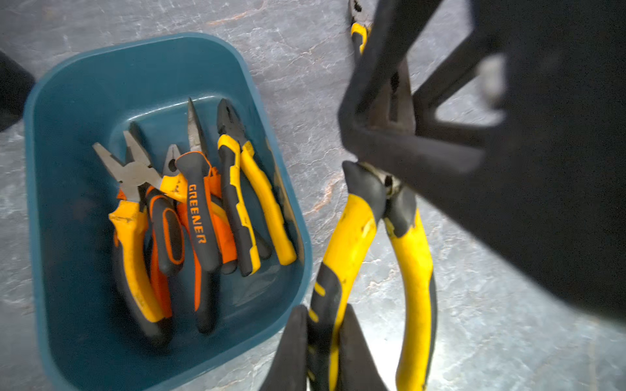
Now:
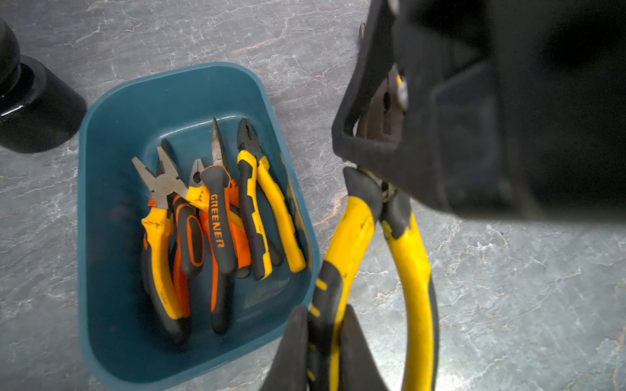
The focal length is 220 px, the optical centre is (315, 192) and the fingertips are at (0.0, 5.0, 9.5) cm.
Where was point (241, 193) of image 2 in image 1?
[223, 182]
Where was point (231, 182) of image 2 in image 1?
[212, 170]
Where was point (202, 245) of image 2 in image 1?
[181, 241]
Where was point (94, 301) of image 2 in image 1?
[55, 309]
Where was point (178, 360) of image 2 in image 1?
[160, 365]
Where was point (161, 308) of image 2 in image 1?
[137, 311]
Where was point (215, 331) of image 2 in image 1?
[200, 331]
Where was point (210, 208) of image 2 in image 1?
[188, 199]
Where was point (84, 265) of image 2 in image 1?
[40, 267]
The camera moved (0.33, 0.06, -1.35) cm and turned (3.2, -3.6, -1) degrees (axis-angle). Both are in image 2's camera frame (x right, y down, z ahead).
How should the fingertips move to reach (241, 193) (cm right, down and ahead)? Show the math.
In image 1: (223, 182)
Lens distortion: small
Corrected for the turn = (223, 182) rotated by (-3.2, 3.6, 1) degrees = (239, 193)
Shift in x = 239 - 241 = -2 px, too small to triangulate
Depth by eye ~ 20.7 cm
Right of the camera = (x - centre x) * depth / focal length = (241 - 315) * 20.7 / 220 = -7.0 cm
Down from the camera = (y - centre y) * depth / focal length = (193 - 192) * 20.7 / 220 = 0.1 cm
From the fingertips = (right, down, depth) - fingertips = (-7.0, 0.1, 20.7) - (0.0, 5.0, 9.5) = (-7.0, -4.9, 11.2) cm
Would closing now pinch that exact spot? no
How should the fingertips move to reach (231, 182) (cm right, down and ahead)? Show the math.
In image 1: (212, 170)
Lens distortion: small
Corrected for the turn = (212, 170) rotated by (-3.2, 3.6, 1) degrees = (229, 181)
Shift in x = 229 - 231 = -2 px, too small to triangulate
Depth by eye ~ 22.9 cm
Right of the camera = (x - centre x) * depth / focal length = (231 - 315) * 22.9 / 220 = -8.7 cm
Down from the camera = (y - centre y) * depth / focal length = (182 - 192) * 22.9 / 220 = -1.0 cm
From the fingertips = (right, down, depth) - fingertips = (-8.7, -1.0, 22.9) - (0.0, 5.0, 9.5) = (-8.7, -6.0, 13.4) cm
Would closing now pinch that exact spot? no
